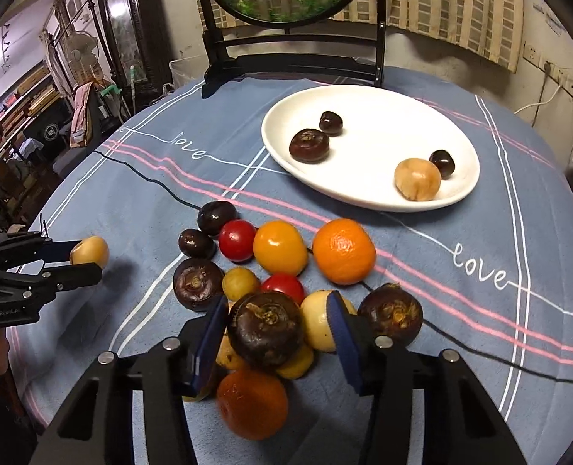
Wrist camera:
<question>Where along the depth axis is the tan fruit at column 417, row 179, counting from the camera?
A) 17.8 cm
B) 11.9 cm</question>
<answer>A</answer>
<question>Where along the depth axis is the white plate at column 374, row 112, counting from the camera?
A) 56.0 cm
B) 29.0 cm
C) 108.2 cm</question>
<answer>B</answer>
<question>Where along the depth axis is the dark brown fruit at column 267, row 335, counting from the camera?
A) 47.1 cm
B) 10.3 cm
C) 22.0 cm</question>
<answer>B</answer>
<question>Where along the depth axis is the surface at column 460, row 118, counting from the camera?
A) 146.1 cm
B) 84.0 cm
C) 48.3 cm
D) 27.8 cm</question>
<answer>D</answer>
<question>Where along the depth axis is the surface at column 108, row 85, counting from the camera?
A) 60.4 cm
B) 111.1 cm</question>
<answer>B</answer>
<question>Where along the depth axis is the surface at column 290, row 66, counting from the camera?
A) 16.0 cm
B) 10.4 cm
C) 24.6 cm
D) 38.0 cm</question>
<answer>D</answer>
